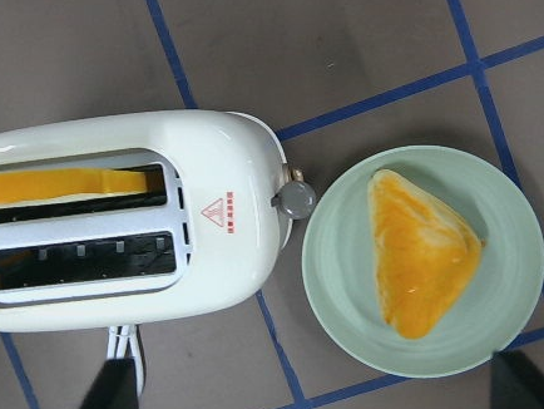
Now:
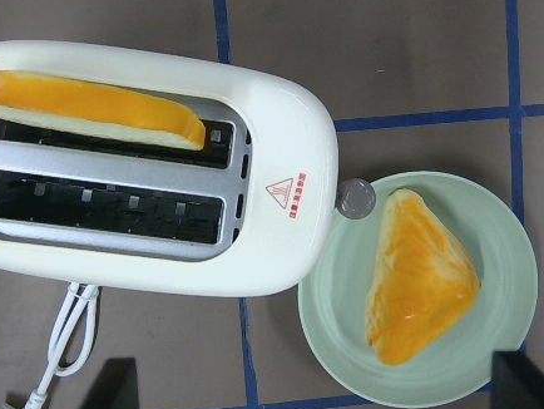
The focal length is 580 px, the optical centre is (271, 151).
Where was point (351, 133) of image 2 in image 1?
[321, 130]
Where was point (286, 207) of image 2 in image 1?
[223, 225]
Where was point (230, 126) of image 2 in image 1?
[160, 166]
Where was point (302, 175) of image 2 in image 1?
[230, 193]
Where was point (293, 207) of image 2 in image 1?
[230, 223]
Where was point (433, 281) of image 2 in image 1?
[425, 252]
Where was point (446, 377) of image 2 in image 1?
[476, 338]
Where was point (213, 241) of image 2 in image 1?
[174, 268]
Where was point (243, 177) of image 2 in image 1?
[182, 207]
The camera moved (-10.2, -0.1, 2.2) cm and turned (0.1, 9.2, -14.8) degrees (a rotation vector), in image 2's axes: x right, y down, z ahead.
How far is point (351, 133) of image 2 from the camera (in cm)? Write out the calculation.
Match in image 1: (321, 130)
Lens distortion: small
Corrected for the turn = (321, 130) rotated by (-0.1, -9.2, 14.8) degrees = (232, 133)
Parallax in x = 232 - 351 = -119 px
Pixels from centre = 232 - 271 = -39 px
Depth = (focal length * move right - pixels from centre * move ahead) / parallax = (580 * (-10.2) - (-39) * 2.2) / (-119) = (-5916 - (-85.8)) / (-119) = -5830.2 / (-119) = 49.0 cm
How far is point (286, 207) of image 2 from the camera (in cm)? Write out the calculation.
Match in image 1: (223, 225)
Lens distortion: small
Corrected for the turn = (223, 225) rotated by (-0.1, -9.2, 14.8) degrees = (110, 201)
Parallax in x = 110 - 286 = -176 px
Pixels from centre = 110 - 271 = -161 px
Depth = (focal length * move right - pixels from centre * move ahead) / parallax = (580 * (-10.2) - (-161) * 2.2) / (-176) = (-5916 - (-354.2)) / (-176) = -5561.8 / (-176) = 31.6 cm
